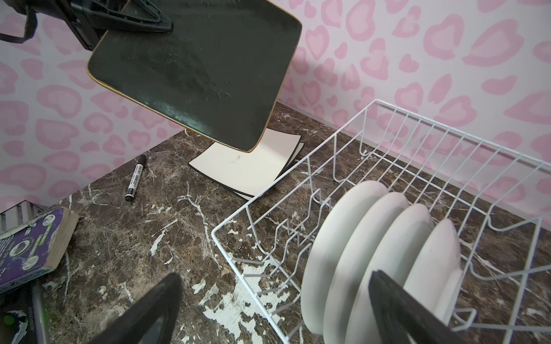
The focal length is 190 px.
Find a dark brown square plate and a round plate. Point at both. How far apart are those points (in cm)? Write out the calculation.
Dark brown square plate: pixel (205, 73), depth: about 24.5 cm
Round plate: pixel (354, 203), depth: about 20.3 cm
Difference across the image: about 22.8 cm
Depth difference = 24.5 - 20.3 = 4.2 cm
Distance = sqrt(difference across the image^2 + depth difference^2) = sqrt(22.8^2 + 4.2^2) = 23.2 cm
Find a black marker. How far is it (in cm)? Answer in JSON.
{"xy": [131, 192], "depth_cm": 45.8}
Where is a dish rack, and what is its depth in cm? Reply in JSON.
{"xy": [267, 258], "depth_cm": 34.6}
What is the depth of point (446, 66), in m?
0.362
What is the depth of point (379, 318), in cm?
8.2
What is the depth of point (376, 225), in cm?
18.9
